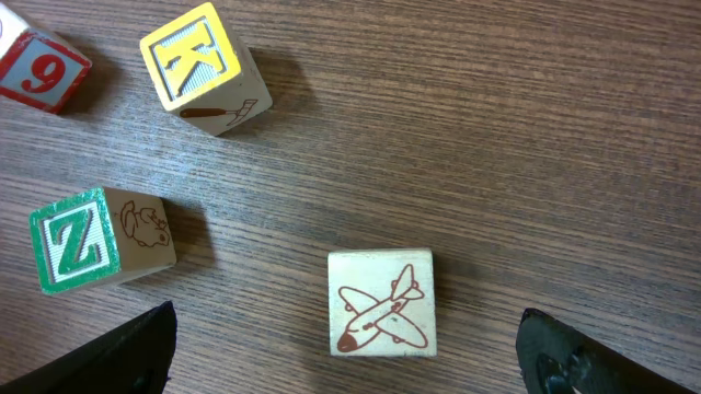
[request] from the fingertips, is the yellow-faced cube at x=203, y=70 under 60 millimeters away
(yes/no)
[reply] no
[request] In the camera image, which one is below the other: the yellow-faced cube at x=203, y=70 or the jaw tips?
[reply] the jaw tips
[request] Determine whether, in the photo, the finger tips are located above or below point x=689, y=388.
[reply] above
